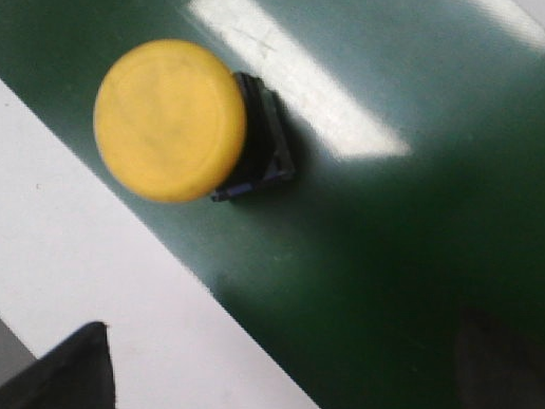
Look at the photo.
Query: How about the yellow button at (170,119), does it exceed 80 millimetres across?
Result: no
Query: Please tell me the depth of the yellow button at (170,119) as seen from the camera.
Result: 126 millimetres
